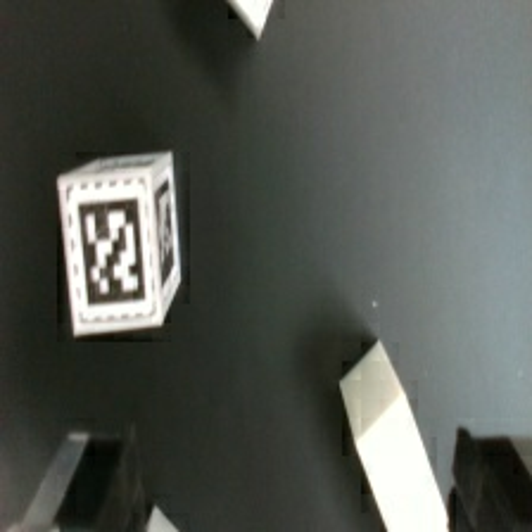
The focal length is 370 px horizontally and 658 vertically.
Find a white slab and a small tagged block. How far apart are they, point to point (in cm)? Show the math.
White slab: pixel (388, 445), depth ~ 13.7 cm
Small tagged block: pixel (119, 219), depth ~ 12.6 cm
Offset across the image ~ 10.4 cm
Depth offset = 13.7 - 12.6 = 1.1 cm
Total distance = sqrt(offset across the image**2 + depth offset**2) = sqrt(10.4**2 + 1.1**2) = 10.5 cm
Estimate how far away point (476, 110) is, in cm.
15.1
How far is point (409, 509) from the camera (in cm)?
14.0
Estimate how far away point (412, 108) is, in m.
0.151
